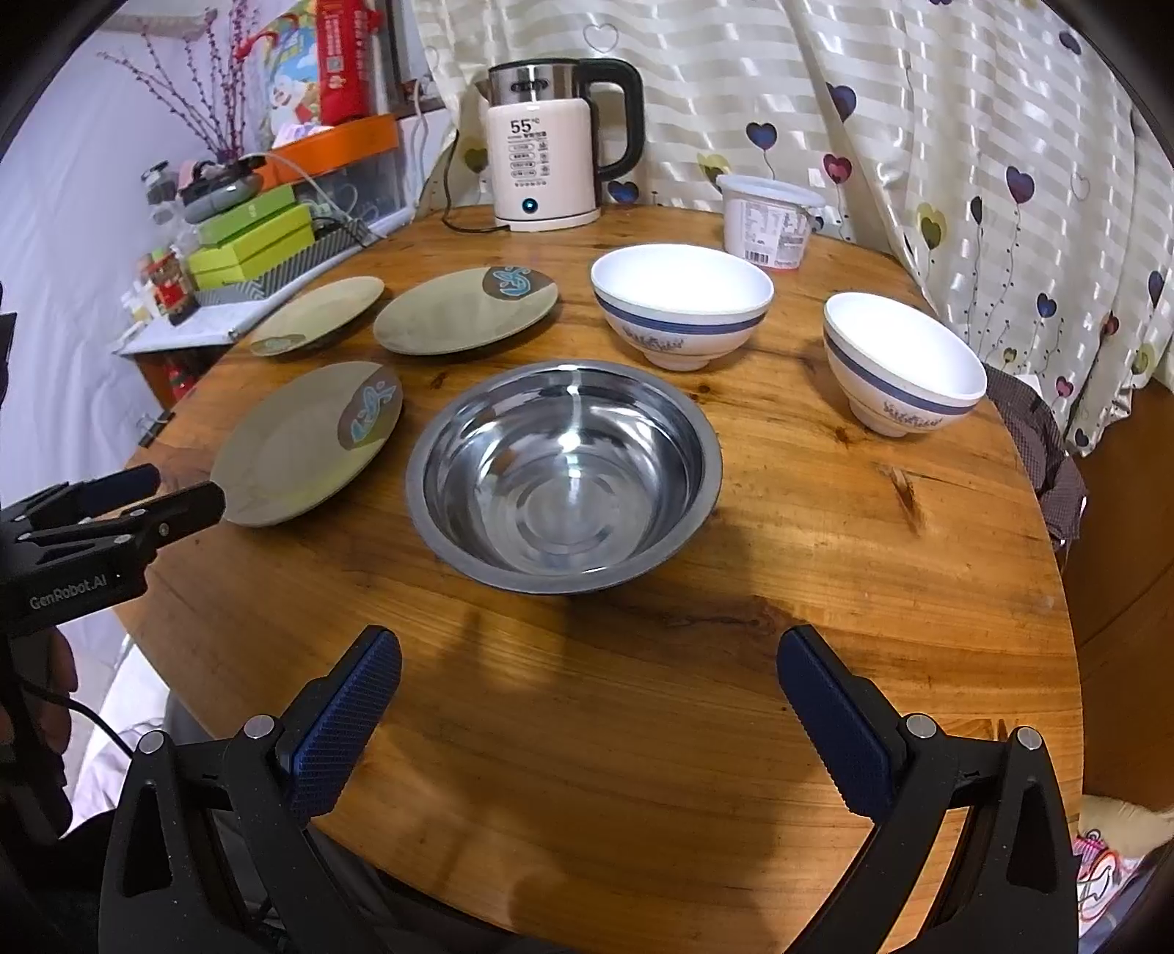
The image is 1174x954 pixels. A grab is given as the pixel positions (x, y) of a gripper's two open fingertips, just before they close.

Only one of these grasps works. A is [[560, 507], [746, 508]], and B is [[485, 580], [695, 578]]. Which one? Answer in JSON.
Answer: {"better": "A", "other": "finger_hits_object"}

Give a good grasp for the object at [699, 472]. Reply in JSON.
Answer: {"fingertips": [[569, 498], [723, 499]]}

